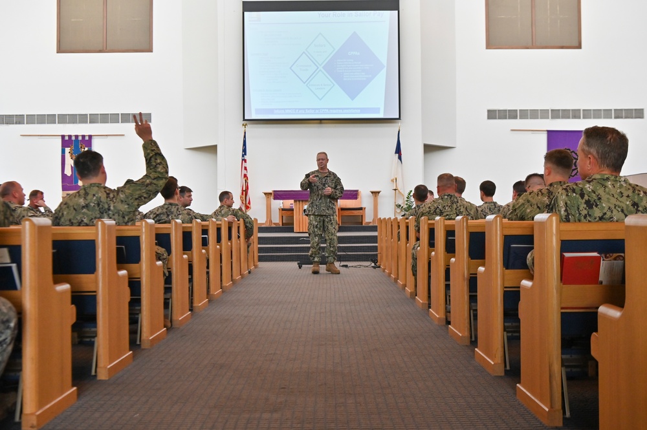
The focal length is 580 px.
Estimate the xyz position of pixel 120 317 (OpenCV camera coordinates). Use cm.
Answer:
(-101, 51, 292)

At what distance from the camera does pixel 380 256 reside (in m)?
8.39

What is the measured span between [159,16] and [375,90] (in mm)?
5006

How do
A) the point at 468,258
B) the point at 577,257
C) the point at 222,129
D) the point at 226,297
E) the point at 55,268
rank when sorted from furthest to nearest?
the point at 222,129, the point at 226,297, the point at 468,258, the point at 55,268, the point at 577,257

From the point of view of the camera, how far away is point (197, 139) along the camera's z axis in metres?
12.7

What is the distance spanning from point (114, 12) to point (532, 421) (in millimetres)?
12776

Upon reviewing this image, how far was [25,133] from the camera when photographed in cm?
1252

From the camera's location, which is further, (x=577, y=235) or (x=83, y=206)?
(x=83, y=206)

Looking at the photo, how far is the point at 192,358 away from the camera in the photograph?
10.3 feet

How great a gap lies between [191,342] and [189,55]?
33.4ft

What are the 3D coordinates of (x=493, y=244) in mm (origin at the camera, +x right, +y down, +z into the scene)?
(776, 133, 2672)

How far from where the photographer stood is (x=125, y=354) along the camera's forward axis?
3.00 metres

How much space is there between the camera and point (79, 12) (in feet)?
41.5

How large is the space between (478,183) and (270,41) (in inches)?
210

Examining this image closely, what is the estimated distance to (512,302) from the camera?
3029 millimetres

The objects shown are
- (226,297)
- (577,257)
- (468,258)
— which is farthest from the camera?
(226,297)

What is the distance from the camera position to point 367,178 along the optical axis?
40.3 feet

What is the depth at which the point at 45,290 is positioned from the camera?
2209 millimetres

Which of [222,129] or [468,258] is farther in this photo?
[222,129]

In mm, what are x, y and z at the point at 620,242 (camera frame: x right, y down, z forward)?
(1086, 99, 2137)

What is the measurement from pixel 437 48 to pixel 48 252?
11.4 m

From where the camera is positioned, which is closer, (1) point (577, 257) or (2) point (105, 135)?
(1) point (577, 257)

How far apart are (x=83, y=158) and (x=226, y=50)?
9.21 m
